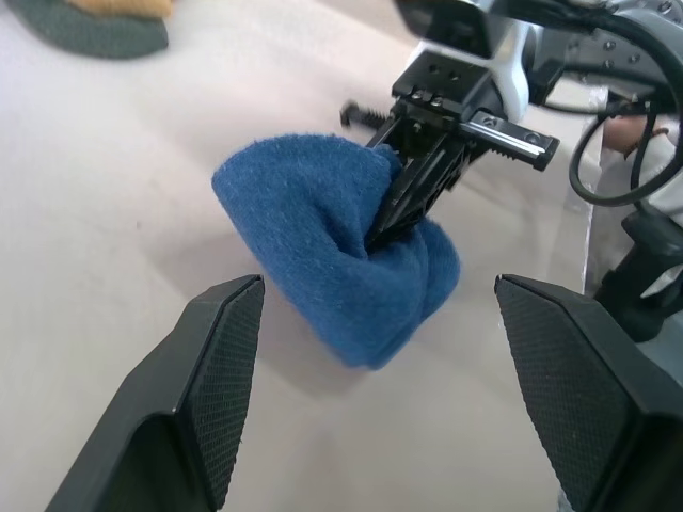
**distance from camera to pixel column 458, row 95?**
Around 18.5 cm.

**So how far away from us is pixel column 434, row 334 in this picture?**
Around 17.6 cm.

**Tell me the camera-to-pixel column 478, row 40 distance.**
Around 17.6 cm.

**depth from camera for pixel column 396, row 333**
Around 14.3 cm.

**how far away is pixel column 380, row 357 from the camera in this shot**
Around 14.3 cm.

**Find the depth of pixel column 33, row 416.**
Around 11.6 cm.

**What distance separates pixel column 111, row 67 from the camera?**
Around 23.8 cm.

